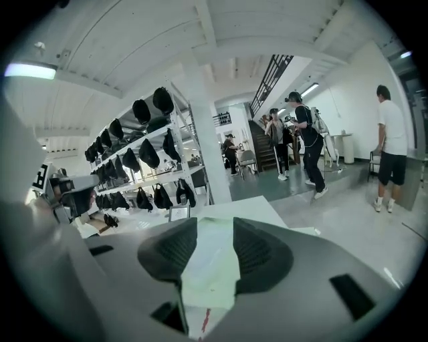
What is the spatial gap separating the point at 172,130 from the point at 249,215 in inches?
31.52

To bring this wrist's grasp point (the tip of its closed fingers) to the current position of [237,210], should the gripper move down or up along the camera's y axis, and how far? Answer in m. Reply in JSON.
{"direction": "down", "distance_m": 0.187}

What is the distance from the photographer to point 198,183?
151.4 cm

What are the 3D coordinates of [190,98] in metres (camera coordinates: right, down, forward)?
(-0.292, -0.901, 1.101)

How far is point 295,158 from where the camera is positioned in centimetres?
263.0

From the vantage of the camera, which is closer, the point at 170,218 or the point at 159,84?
the point at 170,218

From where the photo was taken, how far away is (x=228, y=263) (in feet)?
0.843

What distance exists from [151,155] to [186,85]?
1.052m

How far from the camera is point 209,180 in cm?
124.2

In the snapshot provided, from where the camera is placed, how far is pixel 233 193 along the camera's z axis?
6.879 ft

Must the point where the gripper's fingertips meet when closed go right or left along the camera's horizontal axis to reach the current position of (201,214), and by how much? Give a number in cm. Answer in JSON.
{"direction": "left", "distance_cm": 6.8}

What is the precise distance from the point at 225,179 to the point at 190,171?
50.8 centimetres

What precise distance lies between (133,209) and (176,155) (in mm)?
1308

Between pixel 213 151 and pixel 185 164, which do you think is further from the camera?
pixel 213 151

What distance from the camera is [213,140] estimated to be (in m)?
1.167

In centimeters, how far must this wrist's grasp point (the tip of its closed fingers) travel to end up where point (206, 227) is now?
42.5

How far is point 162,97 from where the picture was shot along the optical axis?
63.8 cm

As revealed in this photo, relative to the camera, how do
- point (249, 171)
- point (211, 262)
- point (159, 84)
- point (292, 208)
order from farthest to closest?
point (249, 171) → point (159, 84) → point (292, 208) → point (211, 262)

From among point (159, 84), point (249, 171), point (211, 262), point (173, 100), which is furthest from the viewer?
point (249, 171)

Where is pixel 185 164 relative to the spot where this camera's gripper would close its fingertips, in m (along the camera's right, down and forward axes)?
(-0.213, -0.099, 0.675)

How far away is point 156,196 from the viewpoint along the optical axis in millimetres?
805

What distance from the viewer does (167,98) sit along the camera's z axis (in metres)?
0.661

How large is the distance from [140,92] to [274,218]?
2430mm

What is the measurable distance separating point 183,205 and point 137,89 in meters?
2.125

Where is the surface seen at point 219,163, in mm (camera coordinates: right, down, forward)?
(76, -78, 1205)

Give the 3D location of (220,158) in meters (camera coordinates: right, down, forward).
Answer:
(0.083, -0.134, 1.196)

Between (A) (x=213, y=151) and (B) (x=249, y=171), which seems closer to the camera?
(A) (x=213, y=151)
